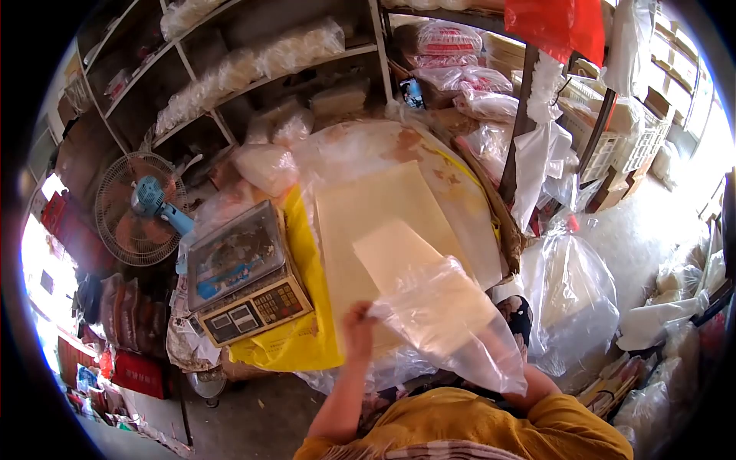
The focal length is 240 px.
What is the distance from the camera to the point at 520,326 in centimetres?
47.5

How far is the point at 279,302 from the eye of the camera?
1.603 ft

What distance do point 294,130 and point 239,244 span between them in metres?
0.556

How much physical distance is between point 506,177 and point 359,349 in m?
0.523

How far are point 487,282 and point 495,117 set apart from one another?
55.0 centimetres

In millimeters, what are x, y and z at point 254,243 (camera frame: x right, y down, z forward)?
(-323, 45, 532)

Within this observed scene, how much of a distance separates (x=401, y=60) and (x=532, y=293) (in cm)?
118.3

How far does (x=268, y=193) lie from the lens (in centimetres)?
71.8

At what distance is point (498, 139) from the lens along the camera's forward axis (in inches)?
25.86

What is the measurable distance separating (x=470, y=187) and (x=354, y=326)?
50.2cm

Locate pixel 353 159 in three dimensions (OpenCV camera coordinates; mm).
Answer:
(-98, -220, 768)

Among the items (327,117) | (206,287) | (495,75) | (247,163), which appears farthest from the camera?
(327,117)

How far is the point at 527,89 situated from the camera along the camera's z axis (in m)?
0.331

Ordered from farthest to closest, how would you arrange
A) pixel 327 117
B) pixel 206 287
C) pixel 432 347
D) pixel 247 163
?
pixel 327 117
pixel 247 163
pixel 206 287
pixel 432 347

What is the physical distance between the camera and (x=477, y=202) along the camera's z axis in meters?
0.621

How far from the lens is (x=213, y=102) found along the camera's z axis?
637 millimetres

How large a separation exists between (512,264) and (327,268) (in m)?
0.483

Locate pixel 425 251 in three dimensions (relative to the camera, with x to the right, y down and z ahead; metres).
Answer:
(0.071, 0.042, 0.381)

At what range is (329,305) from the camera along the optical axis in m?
0.515

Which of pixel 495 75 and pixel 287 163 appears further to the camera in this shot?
pixel 495 75

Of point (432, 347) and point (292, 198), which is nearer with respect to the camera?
point (432, 347)

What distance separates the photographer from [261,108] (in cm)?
113.8

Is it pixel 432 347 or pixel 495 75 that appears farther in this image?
pixel 495 75
